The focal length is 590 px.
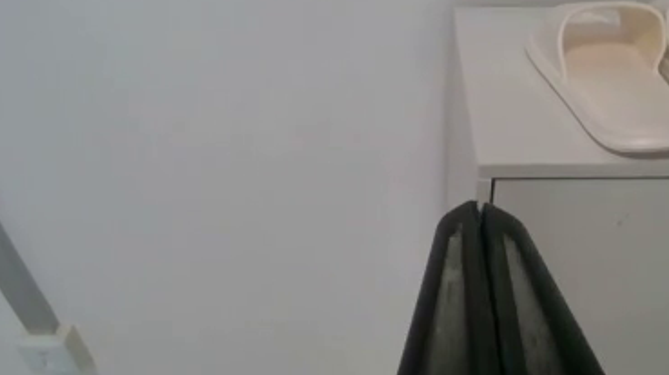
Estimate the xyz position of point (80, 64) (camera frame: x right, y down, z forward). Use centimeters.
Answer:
(-21.5, -10.4, 56.7)

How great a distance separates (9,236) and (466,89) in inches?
21.18

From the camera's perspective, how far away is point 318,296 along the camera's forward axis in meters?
0.694

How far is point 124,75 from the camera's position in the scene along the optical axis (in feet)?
1.866

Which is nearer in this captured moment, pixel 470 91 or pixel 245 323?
pixel 470 91

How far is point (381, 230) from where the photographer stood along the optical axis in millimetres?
634

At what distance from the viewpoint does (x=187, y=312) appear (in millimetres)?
727

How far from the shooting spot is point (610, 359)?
0.374 metres

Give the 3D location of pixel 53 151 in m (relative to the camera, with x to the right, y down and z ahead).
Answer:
(-0.262, -0.032, 0.620)

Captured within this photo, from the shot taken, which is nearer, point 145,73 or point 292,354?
point 145,73

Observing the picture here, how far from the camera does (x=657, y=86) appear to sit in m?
0.328

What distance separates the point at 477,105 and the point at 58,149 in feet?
1.425

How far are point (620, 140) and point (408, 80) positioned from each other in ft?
0.889

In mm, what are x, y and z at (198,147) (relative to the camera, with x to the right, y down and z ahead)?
(-126, -36, 600)

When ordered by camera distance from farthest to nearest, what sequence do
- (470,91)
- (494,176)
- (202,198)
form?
(202,198) > (470,91) > (494,176)

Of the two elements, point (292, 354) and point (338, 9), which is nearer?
point (338, 9)

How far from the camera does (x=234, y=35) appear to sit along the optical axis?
1.768 feet

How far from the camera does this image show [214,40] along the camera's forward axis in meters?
0.543

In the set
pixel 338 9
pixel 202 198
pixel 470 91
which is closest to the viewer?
pixel 470 91

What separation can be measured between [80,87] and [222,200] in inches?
6.17

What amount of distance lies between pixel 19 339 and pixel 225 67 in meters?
0.442

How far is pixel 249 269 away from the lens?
2.236 ft

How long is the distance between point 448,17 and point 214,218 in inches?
12.29
